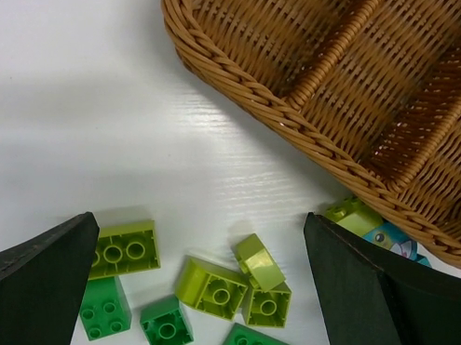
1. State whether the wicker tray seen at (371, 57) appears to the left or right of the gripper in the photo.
Right.
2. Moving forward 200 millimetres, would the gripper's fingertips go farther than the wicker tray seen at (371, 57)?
Yes.
